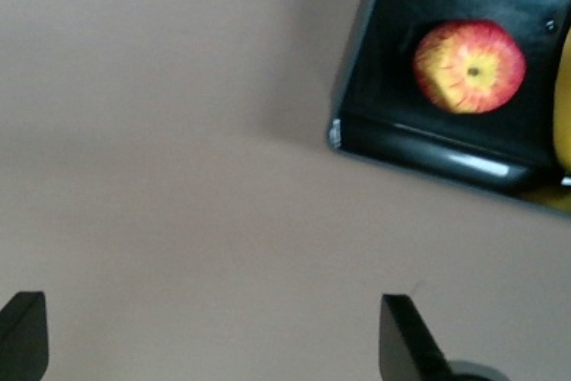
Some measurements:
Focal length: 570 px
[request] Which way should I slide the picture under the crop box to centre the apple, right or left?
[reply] left
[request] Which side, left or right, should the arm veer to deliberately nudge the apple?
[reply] right
